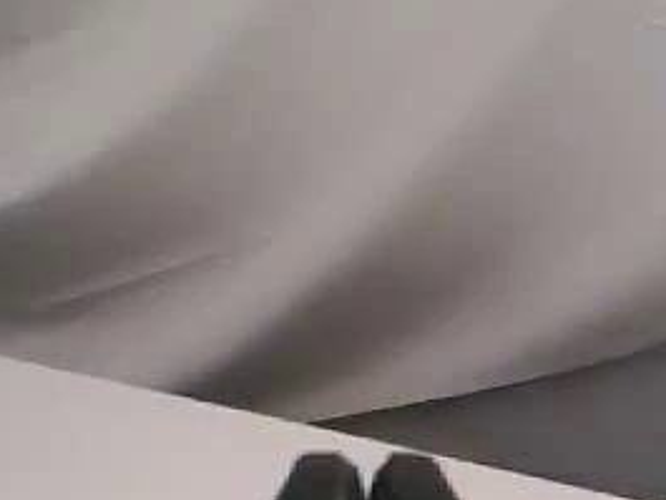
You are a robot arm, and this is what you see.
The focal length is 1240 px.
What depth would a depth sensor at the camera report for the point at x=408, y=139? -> Approx. 88.8 cm
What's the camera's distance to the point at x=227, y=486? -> Approx. 80.5 cm
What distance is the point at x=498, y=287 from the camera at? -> Approx. 94.2 cm
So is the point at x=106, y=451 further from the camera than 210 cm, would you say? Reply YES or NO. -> NO
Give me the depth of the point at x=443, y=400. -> Approx. 103.9 cm
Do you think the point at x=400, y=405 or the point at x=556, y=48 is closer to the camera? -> The point at x=556, y=48
